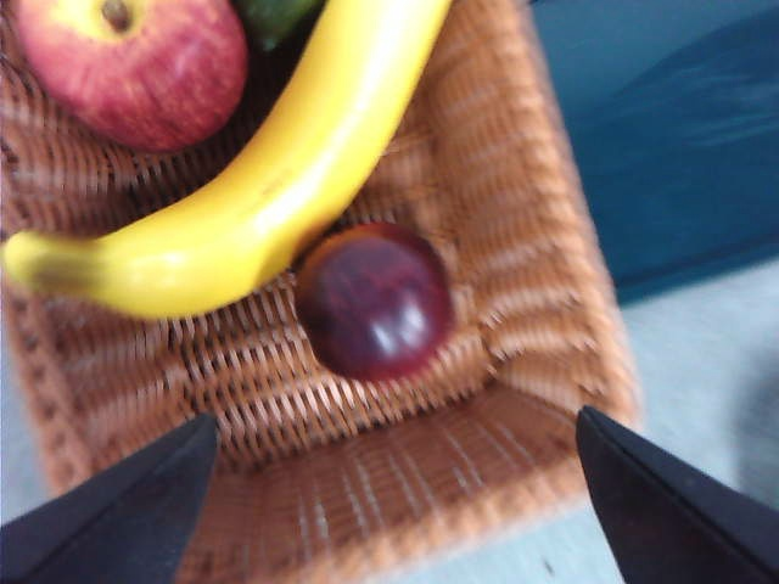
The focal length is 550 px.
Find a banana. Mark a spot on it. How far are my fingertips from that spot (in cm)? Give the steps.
Where the fingertips would meet: pixel (403, 425), depth: about 12.3 cm
Banana: pixel (201, 252), depth: about 18.7 cm
Forward = object depth - fingertip depth = 18.7 - 12.3 = 6.4 cm
Right of the fingertips: about -6.7 cm
Down from the fingertips: about -4.3 cm
Total distance = sqrt(forward^2 + right^2 + down^2) = sqrt(6.4^2 + (-6.7)^2 + (-4.3)^2) = 10.2 cm
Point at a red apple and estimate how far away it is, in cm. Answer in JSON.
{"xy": [150, 72], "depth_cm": 17.7}
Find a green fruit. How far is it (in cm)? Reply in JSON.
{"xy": [272, 21], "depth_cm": 20.9}
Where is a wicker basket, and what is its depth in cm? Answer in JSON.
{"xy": [347, 479], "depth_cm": 21.6}
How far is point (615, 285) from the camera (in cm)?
27.1
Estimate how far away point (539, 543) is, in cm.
26.0
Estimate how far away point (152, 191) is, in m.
0.232
